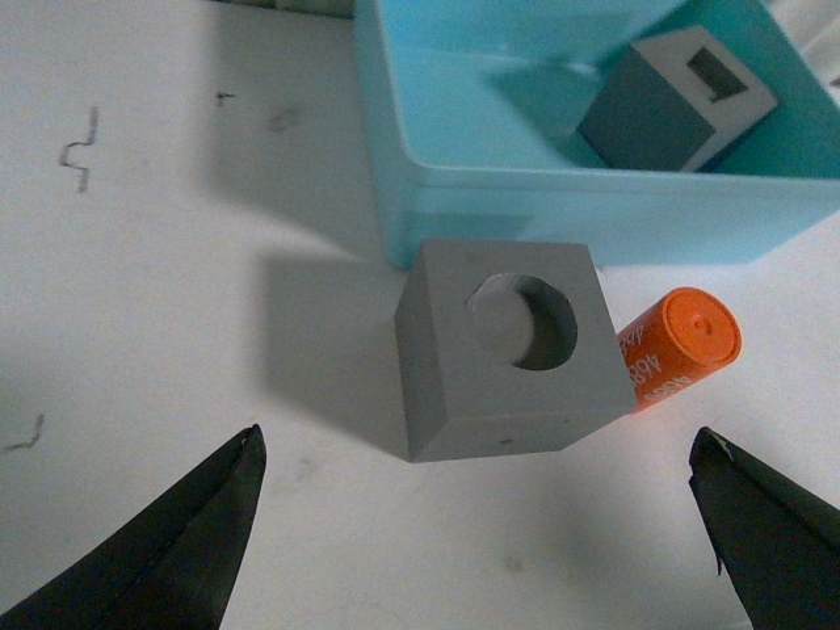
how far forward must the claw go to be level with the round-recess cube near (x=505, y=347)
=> roughly 0.122 meters
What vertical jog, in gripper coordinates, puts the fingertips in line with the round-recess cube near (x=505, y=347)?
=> 0.058 meters down
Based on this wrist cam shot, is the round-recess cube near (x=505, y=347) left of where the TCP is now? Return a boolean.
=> false
